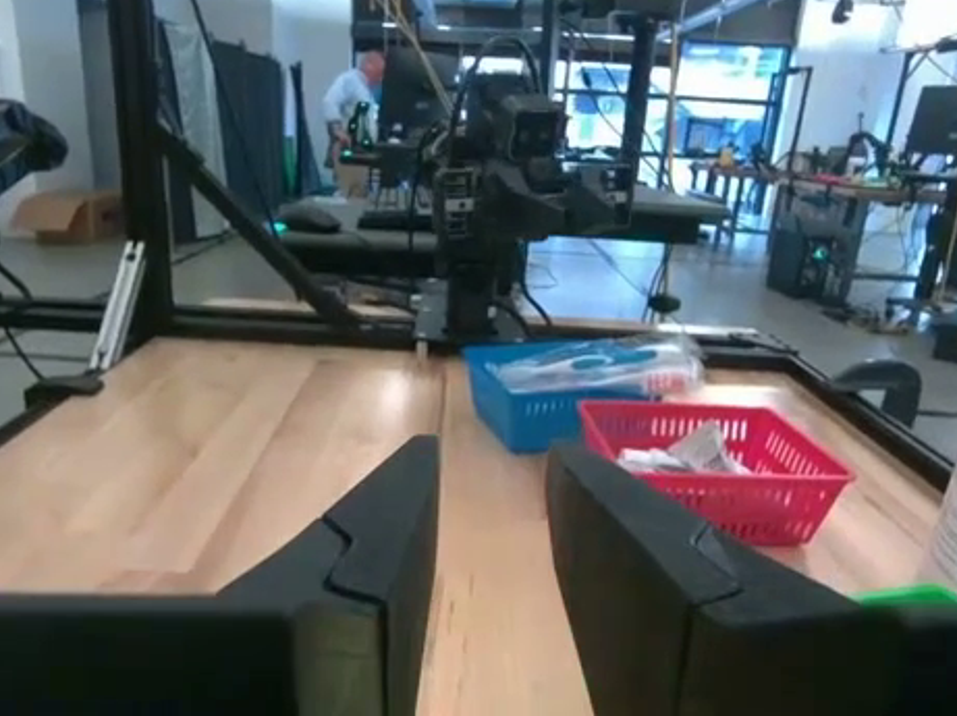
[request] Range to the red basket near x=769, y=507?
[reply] Around 41.7 cm
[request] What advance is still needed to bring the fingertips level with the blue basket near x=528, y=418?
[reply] Around 38.1 cm
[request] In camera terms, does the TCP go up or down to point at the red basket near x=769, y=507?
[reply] Down
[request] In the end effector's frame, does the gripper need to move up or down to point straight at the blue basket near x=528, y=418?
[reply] Down
